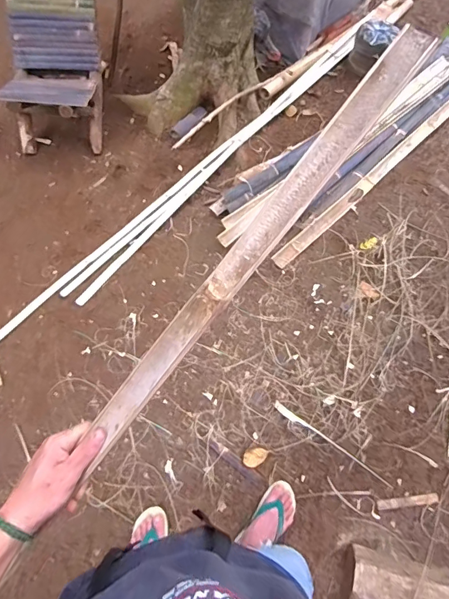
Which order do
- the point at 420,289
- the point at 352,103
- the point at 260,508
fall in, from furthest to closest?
the point at 420,289, the point at 260,508, the point at 352,103

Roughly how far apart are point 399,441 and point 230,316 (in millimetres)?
726

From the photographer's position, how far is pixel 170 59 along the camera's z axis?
2415 millimetres

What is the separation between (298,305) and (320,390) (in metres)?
0.329

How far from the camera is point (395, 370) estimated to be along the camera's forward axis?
1.583 metres

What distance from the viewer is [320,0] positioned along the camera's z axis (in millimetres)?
2045

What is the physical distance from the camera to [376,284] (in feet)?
5.493

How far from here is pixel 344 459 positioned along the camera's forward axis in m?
1.468

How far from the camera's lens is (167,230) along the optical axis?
72.48 inches

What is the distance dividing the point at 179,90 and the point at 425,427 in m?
1.864

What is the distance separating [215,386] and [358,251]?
0.795 m

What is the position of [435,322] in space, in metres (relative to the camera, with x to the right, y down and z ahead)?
(0.829, 0.078, 1.647)

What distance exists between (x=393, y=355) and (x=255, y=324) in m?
0.527

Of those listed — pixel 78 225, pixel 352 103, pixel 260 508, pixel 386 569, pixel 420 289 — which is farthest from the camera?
pixel 78 225

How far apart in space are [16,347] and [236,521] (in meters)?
0.987

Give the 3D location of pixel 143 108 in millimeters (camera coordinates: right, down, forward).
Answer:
(-465, -1103, 2252)

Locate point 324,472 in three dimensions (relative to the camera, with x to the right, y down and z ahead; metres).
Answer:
(0.326, 0.541, 1.457)

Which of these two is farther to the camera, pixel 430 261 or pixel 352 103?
pixel 430 261

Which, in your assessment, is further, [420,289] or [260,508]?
[420,289]

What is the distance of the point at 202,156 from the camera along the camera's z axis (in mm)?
2087

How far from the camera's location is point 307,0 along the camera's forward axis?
2042 millimetres

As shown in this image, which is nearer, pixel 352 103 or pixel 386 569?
pixel 352 103

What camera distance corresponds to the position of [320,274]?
173.1cm
